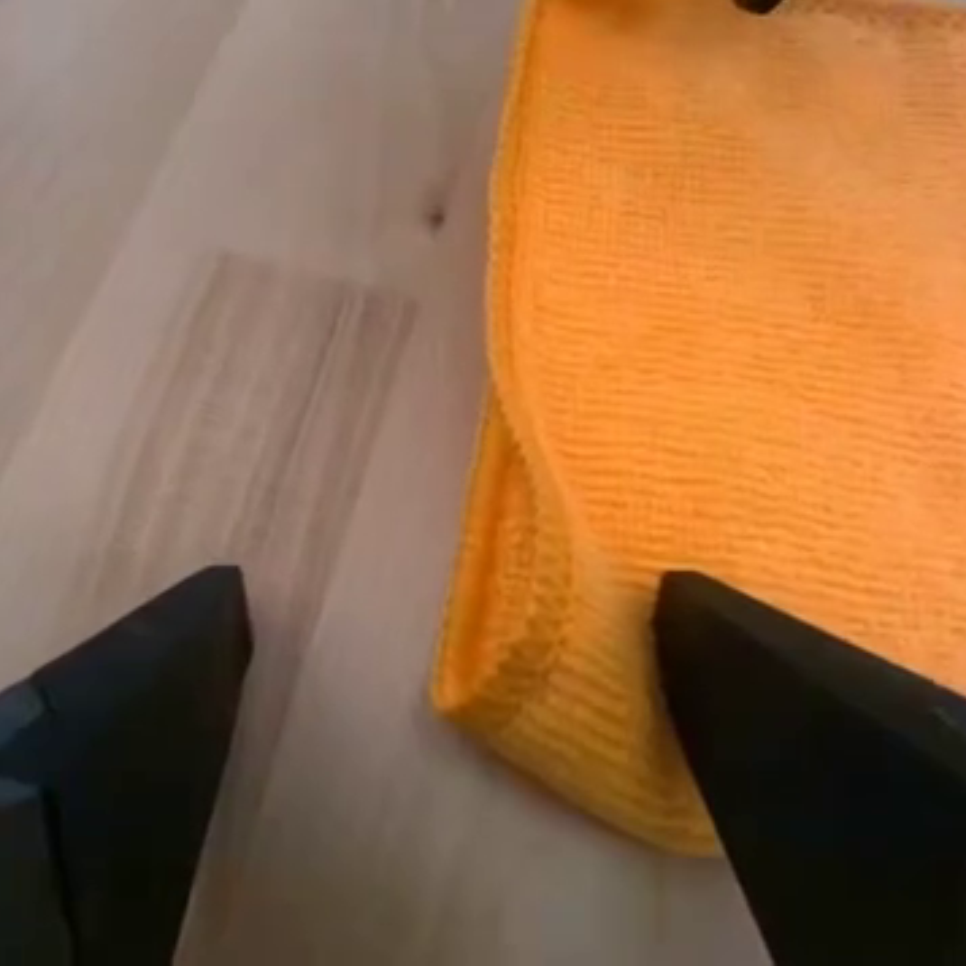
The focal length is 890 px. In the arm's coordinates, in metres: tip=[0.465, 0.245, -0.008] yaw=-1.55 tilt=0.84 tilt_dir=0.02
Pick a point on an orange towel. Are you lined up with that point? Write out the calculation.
Orange towel: at (864, 263)
Going straight down, the gripper lands at: (455, 629)
Offset right in the picture ≈ 0.060 m
Offset up in the picture ≈ 0.053 m
Picture right, in the arm's axes = (cos(yaw), sin(yaw)) = (cos(-1.55), sin(-1.55)) = (0.021, -1.000)
Picture up, in the arm's axes = (-sin(yaw), cos(yaw)) = (1.000, 0.021)
Move = offset right · picture right + offset up · picture up = 0.060 · (0.021, -1.000) + 0.053 · (1.000, 0.021) = (0.054, -0.059) m
Target = tip + move = (0.465, 0.245) + (0.054, -0.059) = (0.519, 0.186) m
Distance to move = √(0.054² + (-0.059)²) = 0.080 m
Lined up (within 0.02 m)? 0.080 ≥ 0.02, so no
